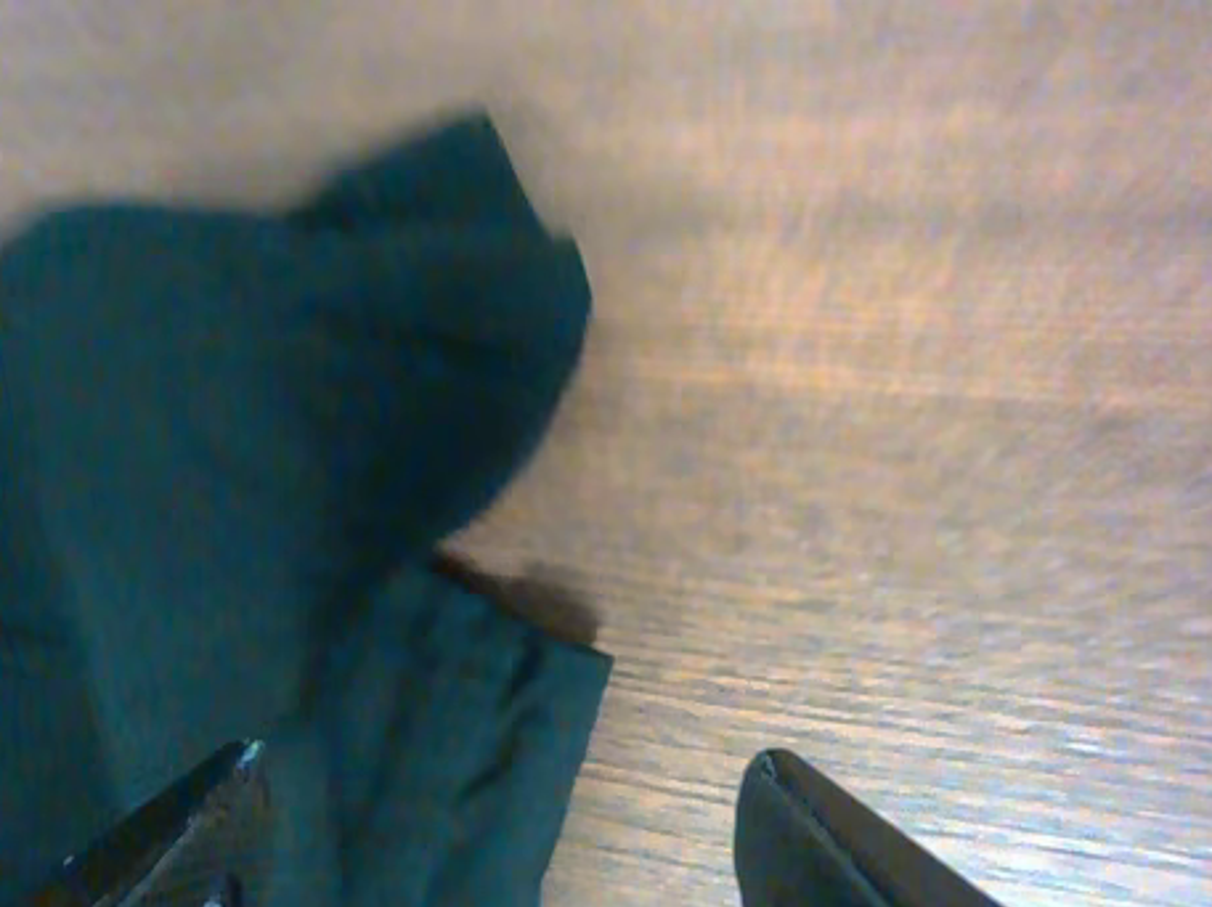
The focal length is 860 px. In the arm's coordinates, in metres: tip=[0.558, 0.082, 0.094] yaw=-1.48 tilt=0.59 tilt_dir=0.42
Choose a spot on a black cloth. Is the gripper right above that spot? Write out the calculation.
Black cloth: at (49, 542)
Going straight down, the gripper lands at: (598, 685)
Error right in the image: about -0.144 m
Error up in the image: about 0.032 m
Image right, in the arm's axes = (cos(yaw), sin(yaw)) = (cos(-1.48), sin(-1.48)) = (0.091, -0.996)
Image up, in the arm's axes = (-sin(yaw), cos(yaw)) = (0.996, 0.091)
Move = error right * image right + error up * image up = -0.144 * (0.091, -0.996) + 0.032 * (0.996, 0.091) = (0.019, 0.146) m
Target = tip + move = (0.558, 0.082) + (0.019, 0.146) = (0.577, 0.228) m
Distance to move = sqrt(0.019^2 + 0.146^2) = 0.147 m
Lined up (within 0.02 m)? 0.147 >= 0.02, so no
